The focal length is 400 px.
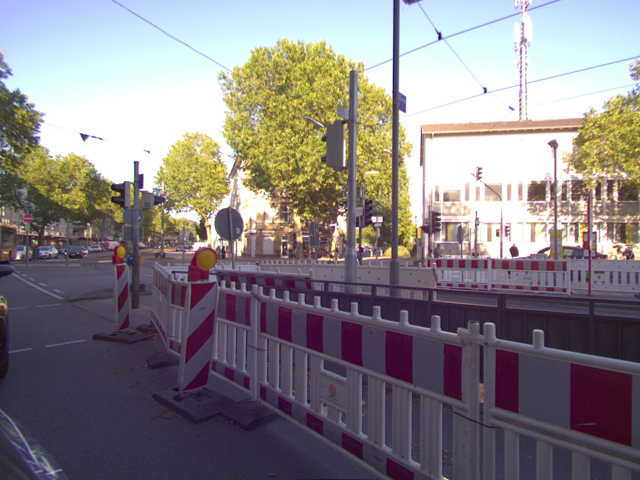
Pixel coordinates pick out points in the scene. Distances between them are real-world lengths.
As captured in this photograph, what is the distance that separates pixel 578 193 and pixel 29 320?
130 feet

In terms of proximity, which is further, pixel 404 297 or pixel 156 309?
pixel 156 309

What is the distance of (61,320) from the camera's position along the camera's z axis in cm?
814

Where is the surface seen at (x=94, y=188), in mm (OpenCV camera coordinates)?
(-39363, -8810, 71704)

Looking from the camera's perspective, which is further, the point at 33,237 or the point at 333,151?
the point at 33,237

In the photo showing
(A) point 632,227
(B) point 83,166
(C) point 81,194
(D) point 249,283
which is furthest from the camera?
(B) point 83,166

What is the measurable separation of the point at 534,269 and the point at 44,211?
7031 cm

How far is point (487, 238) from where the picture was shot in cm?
3699

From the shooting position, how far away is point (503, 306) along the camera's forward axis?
1063 centimetres

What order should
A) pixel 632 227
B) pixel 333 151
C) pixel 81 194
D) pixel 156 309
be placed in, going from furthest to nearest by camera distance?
pixel 81 194, pixel 632 227, pixel 156 309, pixel 333 151

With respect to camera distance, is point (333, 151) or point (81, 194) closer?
point (333, 151)

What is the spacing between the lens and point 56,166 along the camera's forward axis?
65.6m

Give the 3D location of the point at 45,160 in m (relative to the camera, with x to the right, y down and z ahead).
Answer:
(-43.95, -12.39, 65.98)

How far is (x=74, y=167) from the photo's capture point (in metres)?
67.2

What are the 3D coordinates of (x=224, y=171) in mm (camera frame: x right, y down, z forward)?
(-14441, -10186, 61210)

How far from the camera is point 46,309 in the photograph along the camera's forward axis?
9.67 m

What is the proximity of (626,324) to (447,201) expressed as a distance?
3676 centimetres

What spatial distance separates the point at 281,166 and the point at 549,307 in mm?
26969

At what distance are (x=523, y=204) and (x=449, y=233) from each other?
7131 millimetres

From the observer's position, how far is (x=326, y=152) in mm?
5260

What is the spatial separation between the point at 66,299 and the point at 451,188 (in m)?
33.1

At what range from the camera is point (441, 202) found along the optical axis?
37506mm

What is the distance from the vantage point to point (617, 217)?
3394 cm
